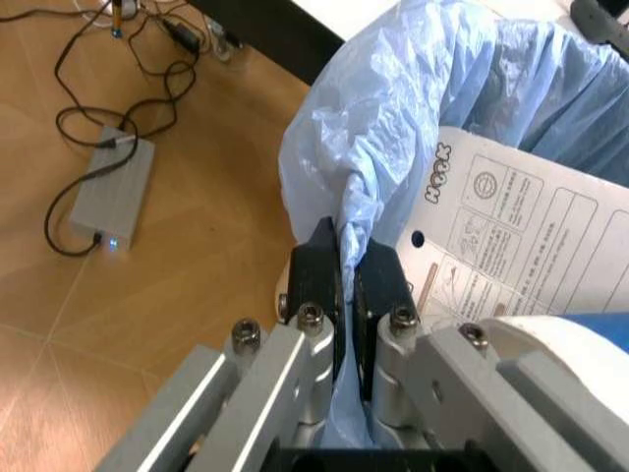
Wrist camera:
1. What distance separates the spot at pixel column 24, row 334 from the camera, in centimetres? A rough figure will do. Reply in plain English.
Seen from the camera, the spot at pixel column 24, row 334 lies at a depth of 69 centimetres.
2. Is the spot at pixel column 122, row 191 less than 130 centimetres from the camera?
Yes
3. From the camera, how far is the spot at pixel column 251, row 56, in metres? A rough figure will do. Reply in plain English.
From the viewpoint of this photo, the spot at pixel column 251, row 56 is 1.38 metres away.
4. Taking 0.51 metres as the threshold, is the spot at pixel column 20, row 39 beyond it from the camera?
Yes
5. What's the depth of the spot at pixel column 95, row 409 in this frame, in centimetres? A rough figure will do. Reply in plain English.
The spot at pixel column 95, row 409 lies at roughly 69 centimetres from the camera.
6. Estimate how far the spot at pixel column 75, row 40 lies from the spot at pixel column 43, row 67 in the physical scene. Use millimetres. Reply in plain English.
A string stretched from the spot at pixel column 43, row 67 to the spot at pixel column 75, row 40 would measure 130 millimetres.
